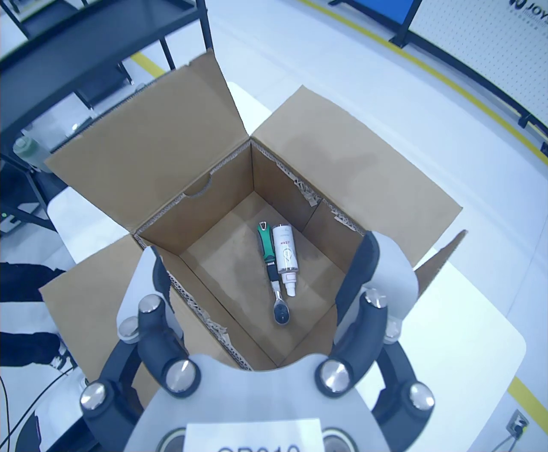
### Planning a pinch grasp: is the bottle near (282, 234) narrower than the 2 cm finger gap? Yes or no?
no

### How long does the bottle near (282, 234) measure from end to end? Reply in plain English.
Physically, the bottle near (282, 234) is about 13.1 cm in length.

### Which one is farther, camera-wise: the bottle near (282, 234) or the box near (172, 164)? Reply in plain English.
From the camera's viewpoint, the farther of the bottle near (282, 234) and the box near (172, 164) is the bottle.

